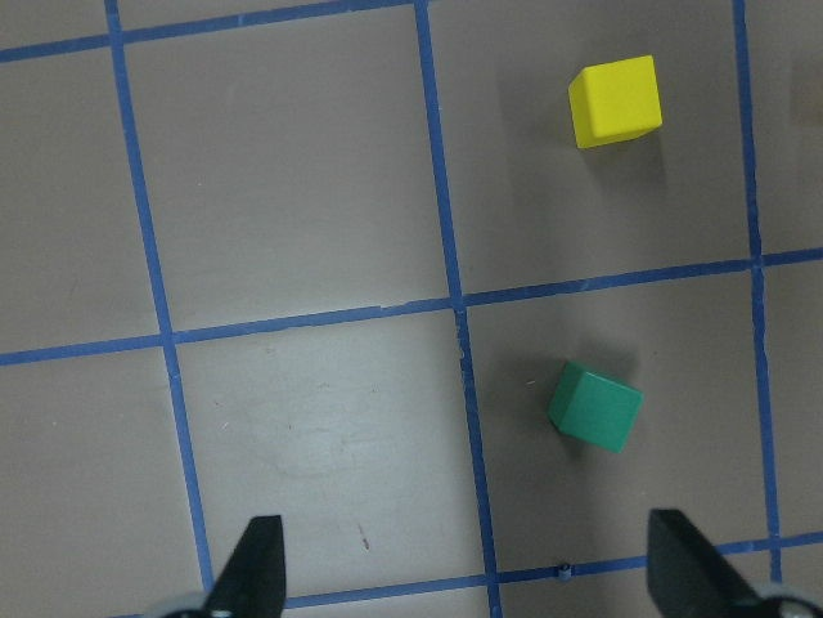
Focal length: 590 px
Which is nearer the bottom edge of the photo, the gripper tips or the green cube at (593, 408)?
the gripper tips
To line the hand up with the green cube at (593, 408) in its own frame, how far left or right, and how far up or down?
12.2 cm to the right / 4.7 cm down
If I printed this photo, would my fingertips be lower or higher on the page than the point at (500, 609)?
higher
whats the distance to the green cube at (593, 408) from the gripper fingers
31.4 cm
